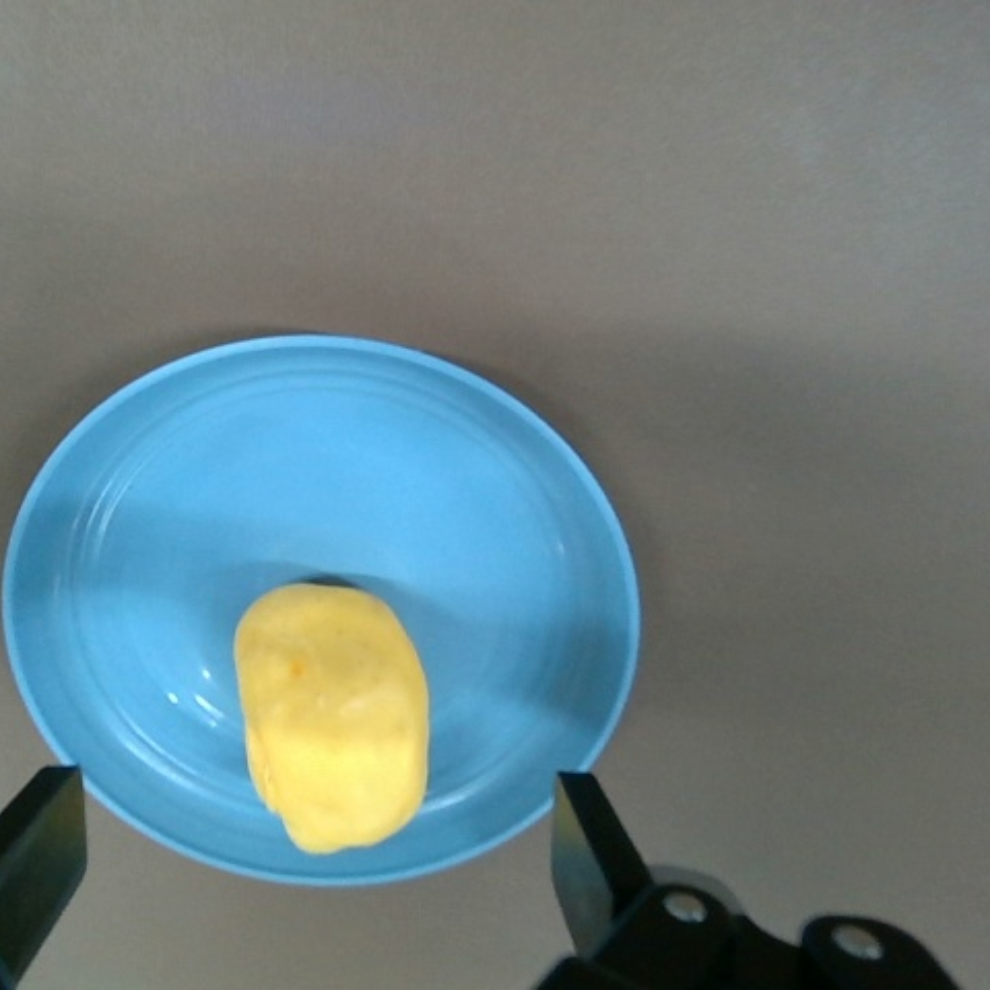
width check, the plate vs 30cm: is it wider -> No
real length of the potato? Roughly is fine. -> 8cm
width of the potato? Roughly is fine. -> 6cm
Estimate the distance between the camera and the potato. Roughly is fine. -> 23cm
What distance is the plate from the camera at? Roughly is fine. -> 24cm
